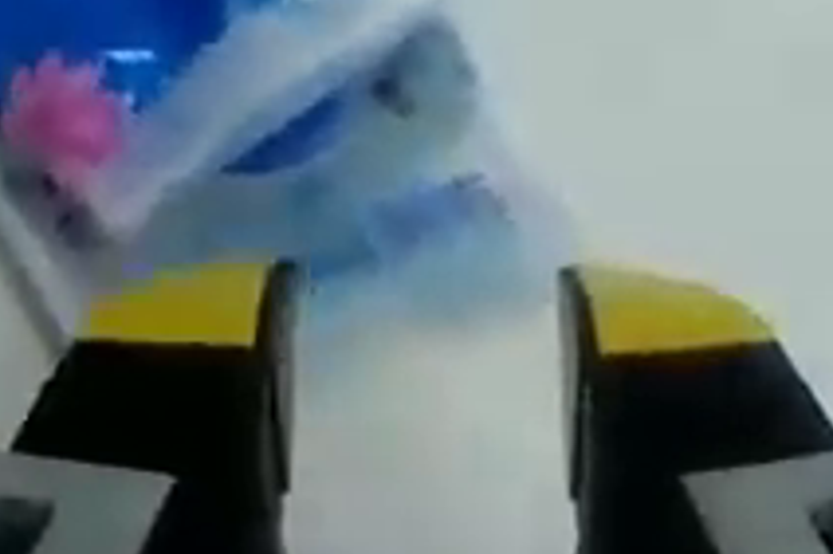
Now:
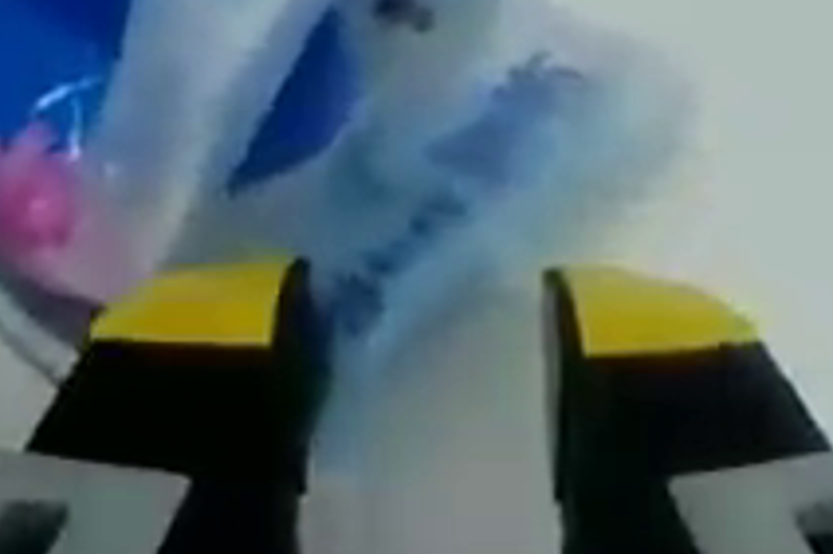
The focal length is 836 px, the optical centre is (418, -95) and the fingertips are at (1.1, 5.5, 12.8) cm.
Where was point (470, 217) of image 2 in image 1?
[376, 269]
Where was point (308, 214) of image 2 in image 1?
[260, 211]
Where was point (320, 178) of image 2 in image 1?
[285, 188]
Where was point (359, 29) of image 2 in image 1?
[357, 97]
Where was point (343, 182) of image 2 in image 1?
[301, 200]
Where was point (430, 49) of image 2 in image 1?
[399, 132]
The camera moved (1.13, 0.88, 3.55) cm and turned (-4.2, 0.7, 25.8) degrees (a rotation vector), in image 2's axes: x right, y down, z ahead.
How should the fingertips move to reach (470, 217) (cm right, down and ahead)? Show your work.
Match in image 1: (376, 269)
Lens distortion: too large to triangulate
Estimated depth ≈ 13.5 cm
Right of the camera ≈ 0.9 cm
Down from the camera ≈ 5.3 cm
Offset = (right, down, depth) − fingertips = (0.9, 5.3, 13.5) − (1.1, 5.5, 12.8) = (-0.2, -0.2, 0.7) cm
Between the fingers? maybe
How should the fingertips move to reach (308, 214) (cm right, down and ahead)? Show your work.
Match in image 1: (260, 211)
Lens distortion: large, but it has little effect on this depth
Corrected for the turn = (260, 211) rotated by (4.2, -0.7, -25.8) degrees = (386, 185)
Shift in x = 386 − 308 = 78 px
Pixels from centre = 386 − 418 = -32 px
Depth = (focal length × move right − pixels from centre × move ahead) ÷ shift = (836 × 1.13 − (-32) × 3.55) ÷ 78 = (944.68 − (-113.6)) ÷ 78 = 1058.28 ÷ 78 = 13.6 cm
Right of the camera ≈ -1.9 cm
Down from the camera ≈ 5.3 cm
Offset = (right, down, depth) − fingertips = (-1.9, 5.3, 13.6) − (1.1, 5.5, 12.8) = (-3.0, -0.2, 0.8) cm
Between the fingers? maybe
